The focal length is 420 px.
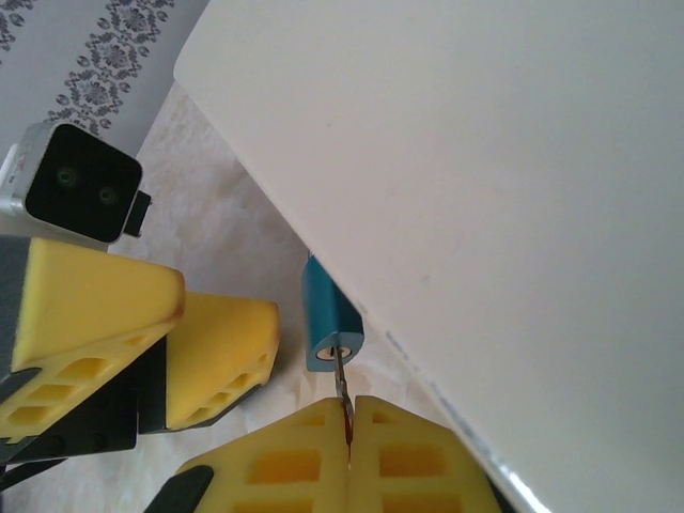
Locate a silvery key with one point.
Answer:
(342, 382)

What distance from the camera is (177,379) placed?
0.164m

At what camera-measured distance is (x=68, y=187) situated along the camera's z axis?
0.568 ft

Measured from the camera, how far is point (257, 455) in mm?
68

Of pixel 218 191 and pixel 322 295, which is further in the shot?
pixel 218 191

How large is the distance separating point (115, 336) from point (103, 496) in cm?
22.4

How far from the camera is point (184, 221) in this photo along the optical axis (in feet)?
1.115

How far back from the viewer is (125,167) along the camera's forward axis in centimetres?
19.3

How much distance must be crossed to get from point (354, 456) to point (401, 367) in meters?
0.079

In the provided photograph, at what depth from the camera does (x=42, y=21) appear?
533mm

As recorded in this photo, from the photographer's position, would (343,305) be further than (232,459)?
Yes

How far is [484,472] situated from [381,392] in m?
0.085

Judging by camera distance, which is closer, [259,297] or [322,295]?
[322,295]

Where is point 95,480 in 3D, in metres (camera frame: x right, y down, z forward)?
(-0.164, 0.146, 0.277)

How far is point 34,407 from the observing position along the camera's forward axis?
0.115 metres

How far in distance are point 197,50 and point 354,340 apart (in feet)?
0.412

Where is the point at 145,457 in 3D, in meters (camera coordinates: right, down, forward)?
(-0.113, 0.114, 0.240)

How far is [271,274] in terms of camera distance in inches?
8.63
